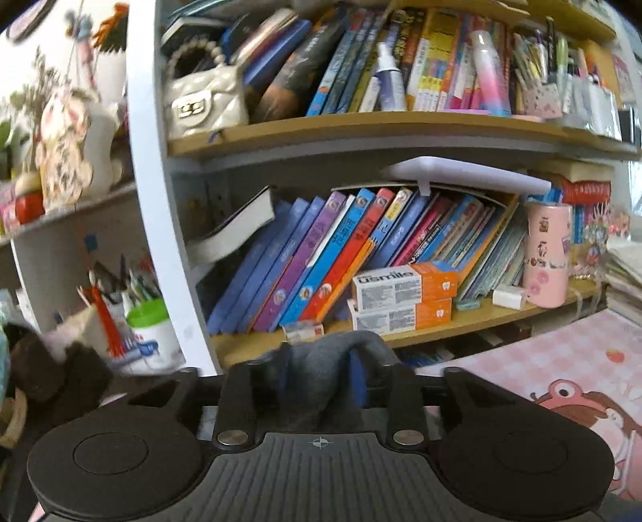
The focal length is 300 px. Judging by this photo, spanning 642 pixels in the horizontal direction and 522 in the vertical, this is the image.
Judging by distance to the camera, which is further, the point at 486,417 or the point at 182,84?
the point at 182,84

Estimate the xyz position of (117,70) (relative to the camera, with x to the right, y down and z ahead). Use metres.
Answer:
(-0.379, -0.384, 0.357)

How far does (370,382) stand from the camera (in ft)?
0.305

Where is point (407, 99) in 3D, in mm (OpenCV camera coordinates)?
(120, -248, 355)

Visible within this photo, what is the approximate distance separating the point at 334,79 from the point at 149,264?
0.466 metres

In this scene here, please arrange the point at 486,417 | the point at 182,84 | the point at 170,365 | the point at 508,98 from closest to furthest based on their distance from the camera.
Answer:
the point at 486,417, the point at 182,84, the point at 508,98, the point at 170,365

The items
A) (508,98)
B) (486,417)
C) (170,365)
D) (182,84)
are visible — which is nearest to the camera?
(486,417)

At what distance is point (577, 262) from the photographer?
46.7 centimetres

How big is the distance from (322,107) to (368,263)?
0.229 meters

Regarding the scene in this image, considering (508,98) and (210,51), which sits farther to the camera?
(508,98)

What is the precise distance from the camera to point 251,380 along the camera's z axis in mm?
87

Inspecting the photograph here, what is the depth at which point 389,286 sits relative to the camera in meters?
0.375

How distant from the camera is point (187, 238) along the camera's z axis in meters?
0.382

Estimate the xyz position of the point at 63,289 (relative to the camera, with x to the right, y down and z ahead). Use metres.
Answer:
(-0.577, 0.028, 0.486)

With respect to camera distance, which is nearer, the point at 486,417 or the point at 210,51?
the point at 486,417

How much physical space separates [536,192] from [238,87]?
1.328 feet

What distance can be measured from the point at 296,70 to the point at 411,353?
0.428 m

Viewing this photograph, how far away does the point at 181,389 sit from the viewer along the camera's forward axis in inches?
3.03

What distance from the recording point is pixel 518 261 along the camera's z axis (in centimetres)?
42.9

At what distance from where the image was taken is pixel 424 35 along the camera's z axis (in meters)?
0.323

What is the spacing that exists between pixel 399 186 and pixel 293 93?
196 mm

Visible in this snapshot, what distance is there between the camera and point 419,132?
0.371 m

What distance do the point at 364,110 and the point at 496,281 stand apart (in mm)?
334
